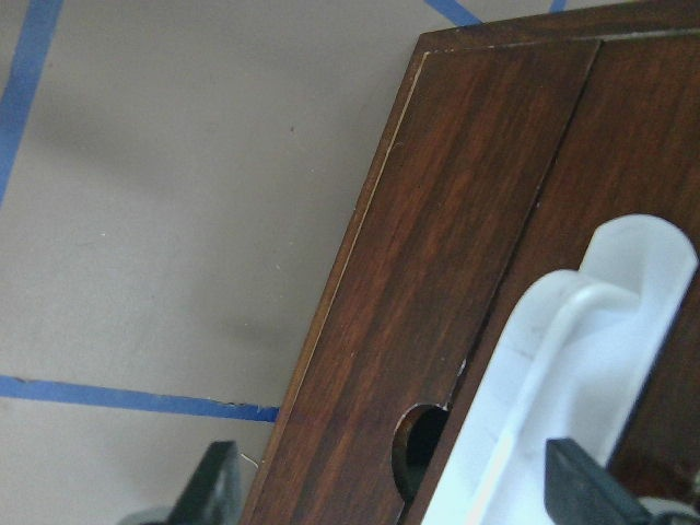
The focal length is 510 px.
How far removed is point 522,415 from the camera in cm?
12.3

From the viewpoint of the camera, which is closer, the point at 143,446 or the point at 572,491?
the point at 572,491

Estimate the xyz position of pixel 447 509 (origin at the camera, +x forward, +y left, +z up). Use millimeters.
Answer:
(131, -24, -65)

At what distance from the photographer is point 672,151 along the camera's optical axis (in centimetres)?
14.2

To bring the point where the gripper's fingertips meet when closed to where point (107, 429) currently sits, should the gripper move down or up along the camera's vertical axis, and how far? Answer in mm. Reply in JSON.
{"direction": "down", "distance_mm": 24}

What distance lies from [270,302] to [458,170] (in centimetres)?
12.2

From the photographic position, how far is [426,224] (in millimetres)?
224

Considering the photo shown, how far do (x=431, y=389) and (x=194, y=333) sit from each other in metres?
0.13

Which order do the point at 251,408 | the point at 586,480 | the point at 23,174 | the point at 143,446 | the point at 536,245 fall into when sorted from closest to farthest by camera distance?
the point at 586,480, the point at 536,245, the point at 23,174, the point at 143,446, the point at 251,408

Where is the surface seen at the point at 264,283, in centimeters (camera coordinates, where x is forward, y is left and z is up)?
(26.6, 4.8, -1.3)

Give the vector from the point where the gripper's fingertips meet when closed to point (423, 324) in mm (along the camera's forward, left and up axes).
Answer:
(51, -17, 33)

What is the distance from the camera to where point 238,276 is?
0.845 feet

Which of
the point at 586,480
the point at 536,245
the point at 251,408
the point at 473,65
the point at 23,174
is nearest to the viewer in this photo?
the point at 586,480

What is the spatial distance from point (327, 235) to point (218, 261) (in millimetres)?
60

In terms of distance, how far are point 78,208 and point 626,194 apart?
0.682ft

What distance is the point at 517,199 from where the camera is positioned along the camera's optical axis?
18.4 centimetres

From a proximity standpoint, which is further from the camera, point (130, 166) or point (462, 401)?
point (130, 166)

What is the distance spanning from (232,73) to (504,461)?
0.19 metres

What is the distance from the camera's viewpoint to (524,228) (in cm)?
17.9

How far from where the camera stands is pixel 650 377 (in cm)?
13.1

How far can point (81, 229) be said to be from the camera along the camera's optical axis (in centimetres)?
21.6

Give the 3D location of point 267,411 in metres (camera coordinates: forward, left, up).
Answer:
(0.290, 0.051, -0.088)

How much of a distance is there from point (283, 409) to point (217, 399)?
39 millimetres

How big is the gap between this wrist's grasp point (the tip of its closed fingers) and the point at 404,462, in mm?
50

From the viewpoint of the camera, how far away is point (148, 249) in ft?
0.76

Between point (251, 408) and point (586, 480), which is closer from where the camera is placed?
point (586, 480)

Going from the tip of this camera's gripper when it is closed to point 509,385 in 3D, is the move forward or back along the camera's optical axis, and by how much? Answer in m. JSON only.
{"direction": "back", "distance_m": 0.035}
